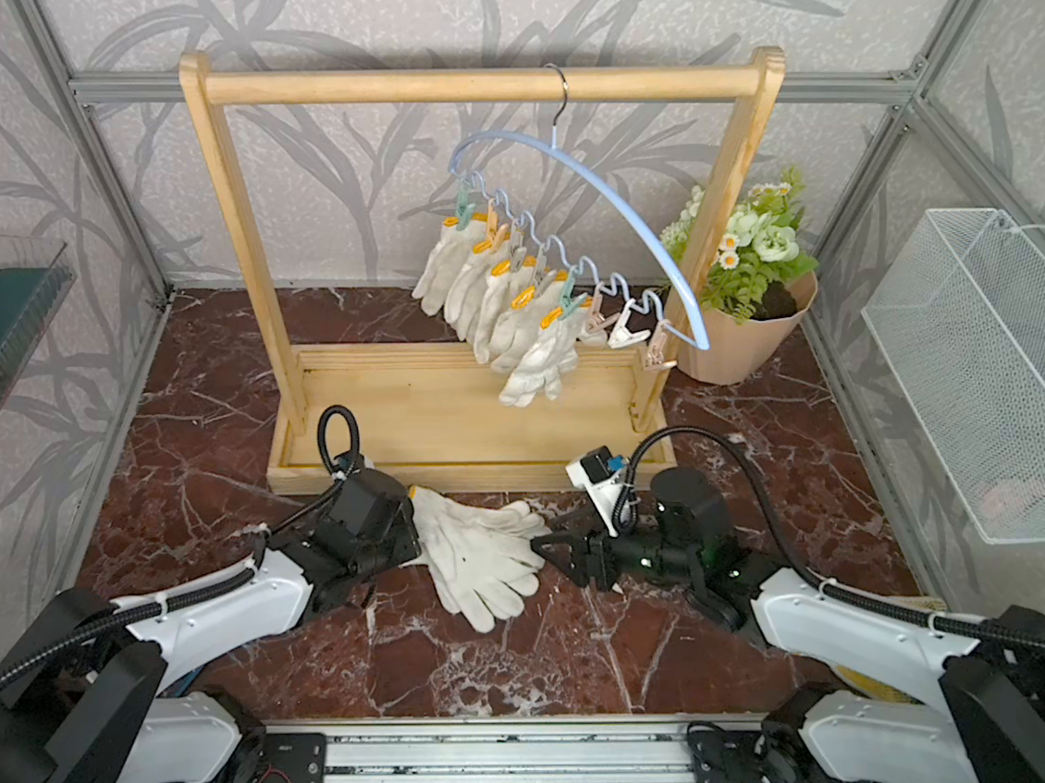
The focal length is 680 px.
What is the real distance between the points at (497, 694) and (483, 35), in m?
0.846
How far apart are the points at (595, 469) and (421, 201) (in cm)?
58.5
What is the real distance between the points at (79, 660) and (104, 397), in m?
0.700
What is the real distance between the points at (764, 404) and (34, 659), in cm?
99.7
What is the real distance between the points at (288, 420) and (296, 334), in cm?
21.6
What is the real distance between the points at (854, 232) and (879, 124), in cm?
18.7
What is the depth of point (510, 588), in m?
0.874
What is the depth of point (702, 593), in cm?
66.2
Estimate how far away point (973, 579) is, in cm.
88.9
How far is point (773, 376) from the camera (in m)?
1.103
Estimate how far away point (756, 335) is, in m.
0.976
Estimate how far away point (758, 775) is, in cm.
74.2
